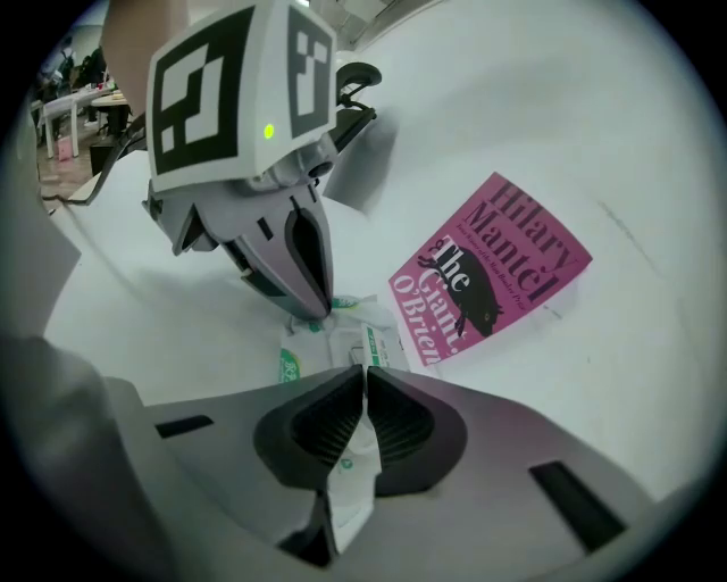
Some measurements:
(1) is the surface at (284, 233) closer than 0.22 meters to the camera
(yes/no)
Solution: Yes.
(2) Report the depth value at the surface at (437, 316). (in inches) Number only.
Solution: 8.8
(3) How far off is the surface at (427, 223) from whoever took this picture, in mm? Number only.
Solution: 289
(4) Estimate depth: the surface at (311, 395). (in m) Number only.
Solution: 0.066
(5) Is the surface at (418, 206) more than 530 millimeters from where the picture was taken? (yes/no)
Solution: No.
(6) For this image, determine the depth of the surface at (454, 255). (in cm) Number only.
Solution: 21.4
